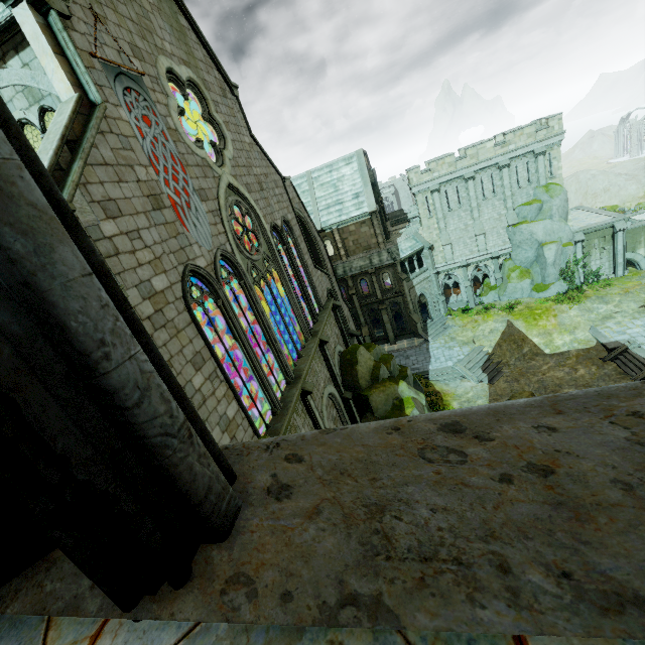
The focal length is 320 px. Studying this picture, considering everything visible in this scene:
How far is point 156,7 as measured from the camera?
41.0ft

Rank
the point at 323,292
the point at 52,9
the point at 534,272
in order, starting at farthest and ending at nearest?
the point at 534,272
the point at 323,292
the point at 52,9

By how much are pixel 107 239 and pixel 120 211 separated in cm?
106

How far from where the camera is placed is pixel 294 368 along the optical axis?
1677cm

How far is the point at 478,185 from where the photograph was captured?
32750 mm

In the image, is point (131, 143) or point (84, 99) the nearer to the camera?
point (84, 99)

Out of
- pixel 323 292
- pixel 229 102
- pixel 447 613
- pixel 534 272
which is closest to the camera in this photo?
pixel 447 613

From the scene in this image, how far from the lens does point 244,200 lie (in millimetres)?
15836

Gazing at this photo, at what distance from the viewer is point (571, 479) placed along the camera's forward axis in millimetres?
880

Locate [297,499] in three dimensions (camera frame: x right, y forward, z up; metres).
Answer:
(-0.09, 1.13, -0.62)

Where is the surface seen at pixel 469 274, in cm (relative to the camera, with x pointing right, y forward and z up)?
(1654, 3638, 540)

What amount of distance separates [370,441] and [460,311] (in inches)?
1554

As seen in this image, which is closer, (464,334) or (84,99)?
(84,99)

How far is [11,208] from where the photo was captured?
715 mm

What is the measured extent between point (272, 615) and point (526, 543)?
2.19 feet

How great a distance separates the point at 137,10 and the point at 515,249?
35054mm

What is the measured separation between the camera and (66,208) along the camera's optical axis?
0.92 m

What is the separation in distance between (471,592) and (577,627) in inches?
7.6

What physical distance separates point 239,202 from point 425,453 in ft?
52.7

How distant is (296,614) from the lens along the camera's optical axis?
82 cm

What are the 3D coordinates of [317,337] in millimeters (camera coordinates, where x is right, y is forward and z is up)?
(-272, 19328, -876)

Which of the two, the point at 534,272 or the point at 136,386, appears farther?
the point at 534,272

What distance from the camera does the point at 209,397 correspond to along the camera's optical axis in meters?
9.92
